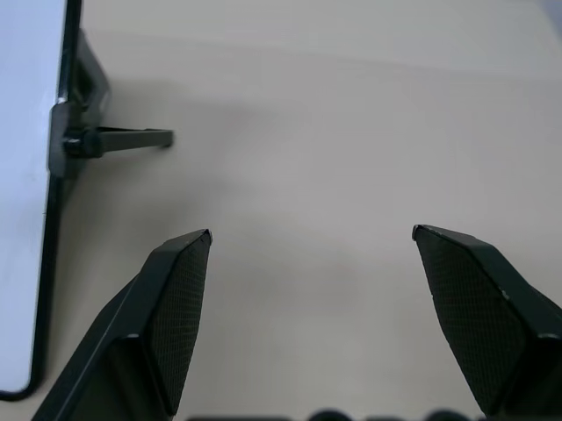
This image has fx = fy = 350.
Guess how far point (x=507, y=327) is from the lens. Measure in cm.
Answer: 6.2
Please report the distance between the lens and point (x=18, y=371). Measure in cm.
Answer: 18.3
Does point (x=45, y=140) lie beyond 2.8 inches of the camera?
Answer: yes
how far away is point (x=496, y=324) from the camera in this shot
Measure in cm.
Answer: 6.5
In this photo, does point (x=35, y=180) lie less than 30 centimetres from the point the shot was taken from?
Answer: yes
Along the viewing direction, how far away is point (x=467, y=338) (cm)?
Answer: 7.5
